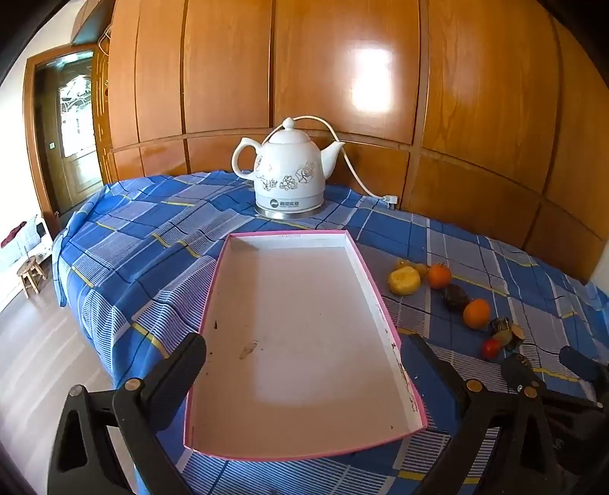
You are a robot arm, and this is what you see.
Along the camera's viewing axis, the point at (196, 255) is 35 cm out.
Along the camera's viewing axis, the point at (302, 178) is 41 cm out.
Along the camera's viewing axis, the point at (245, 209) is 49 cm out.
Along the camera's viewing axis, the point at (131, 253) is 33 cm out.
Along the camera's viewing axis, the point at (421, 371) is 8 cm out.
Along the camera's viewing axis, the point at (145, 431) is 4 cm out.
